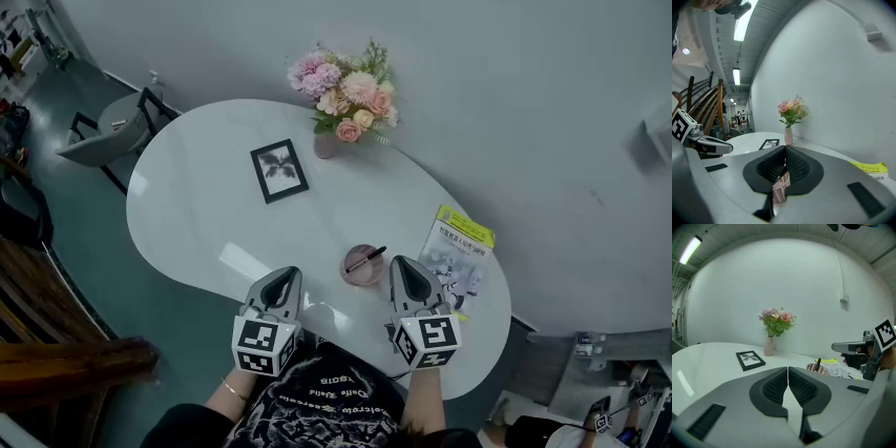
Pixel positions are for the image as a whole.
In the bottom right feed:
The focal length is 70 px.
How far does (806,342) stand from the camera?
52.6 cm

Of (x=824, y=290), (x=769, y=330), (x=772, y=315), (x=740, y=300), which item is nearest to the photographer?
(x=772, y=315)

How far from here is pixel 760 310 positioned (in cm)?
52.2

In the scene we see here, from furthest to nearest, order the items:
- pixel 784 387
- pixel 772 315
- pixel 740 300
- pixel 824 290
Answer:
pixel 740 300
pixel 824 290
pixel 772 315
pixel 784 387

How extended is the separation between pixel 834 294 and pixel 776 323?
0.588 meters

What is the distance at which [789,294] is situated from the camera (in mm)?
485

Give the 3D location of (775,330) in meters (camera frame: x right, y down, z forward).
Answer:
(-0.051, -0.035, 0.394)

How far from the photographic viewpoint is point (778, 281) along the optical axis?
47.5cm

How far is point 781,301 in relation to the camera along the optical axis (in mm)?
498

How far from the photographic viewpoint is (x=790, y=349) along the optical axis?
54.7 cm

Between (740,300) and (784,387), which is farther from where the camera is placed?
(740,300)

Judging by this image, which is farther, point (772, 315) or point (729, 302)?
point (729, 302)

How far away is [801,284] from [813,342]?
1.635 feet

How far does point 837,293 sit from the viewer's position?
1.445 feet

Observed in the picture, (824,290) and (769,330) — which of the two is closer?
(769,330)

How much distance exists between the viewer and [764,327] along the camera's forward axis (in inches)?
21.13

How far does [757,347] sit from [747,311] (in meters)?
0.330

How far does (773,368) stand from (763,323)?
259 millimetres

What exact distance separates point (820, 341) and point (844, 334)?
0.267 meters

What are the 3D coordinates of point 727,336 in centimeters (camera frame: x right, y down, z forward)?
(-59.8, 1.3, 59.1)

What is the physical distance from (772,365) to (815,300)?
0.568 meters

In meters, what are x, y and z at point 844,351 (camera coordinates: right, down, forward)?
(0.172, 0.045, 0.143)

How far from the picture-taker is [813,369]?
0.226m
